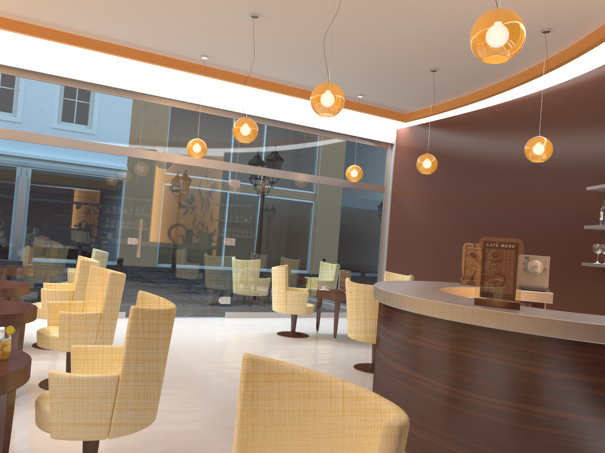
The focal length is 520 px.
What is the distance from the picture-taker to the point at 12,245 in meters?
7.34

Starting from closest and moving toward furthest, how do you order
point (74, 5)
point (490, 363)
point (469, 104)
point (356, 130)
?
point (490, 363)
point (74, 5)
point (469, 104)
point (356, 130)

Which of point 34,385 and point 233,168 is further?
point 233,168

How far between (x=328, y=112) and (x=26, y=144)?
5085 mm

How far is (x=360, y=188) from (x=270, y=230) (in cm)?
211

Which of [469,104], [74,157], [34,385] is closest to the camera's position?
[34,385]

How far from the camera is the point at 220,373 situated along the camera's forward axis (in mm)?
5301

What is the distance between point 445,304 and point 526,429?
30.9 inches

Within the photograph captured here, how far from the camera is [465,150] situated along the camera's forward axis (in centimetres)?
884

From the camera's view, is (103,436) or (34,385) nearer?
(103,436)

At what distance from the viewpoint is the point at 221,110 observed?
8809mm

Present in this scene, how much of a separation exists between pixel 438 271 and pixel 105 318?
6236mm

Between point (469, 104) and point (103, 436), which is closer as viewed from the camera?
point (103, 436)

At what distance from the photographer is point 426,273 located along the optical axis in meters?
9.44

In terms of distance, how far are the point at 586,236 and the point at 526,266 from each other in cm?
178

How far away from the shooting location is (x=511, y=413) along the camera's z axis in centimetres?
287

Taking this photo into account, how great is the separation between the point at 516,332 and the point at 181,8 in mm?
5184

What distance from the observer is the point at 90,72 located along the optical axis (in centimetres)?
773

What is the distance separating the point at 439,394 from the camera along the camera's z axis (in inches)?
125

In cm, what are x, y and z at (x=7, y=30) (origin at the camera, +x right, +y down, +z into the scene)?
(-386, -257, 685)

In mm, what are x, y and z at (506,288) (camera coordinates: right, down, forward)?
(1204, 368, 3091)

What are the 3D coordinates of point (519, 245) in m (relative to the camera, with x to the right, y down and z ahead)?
(1.27, 0.11, 3.07)

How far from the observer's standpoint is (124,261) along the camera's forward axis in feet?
26.5
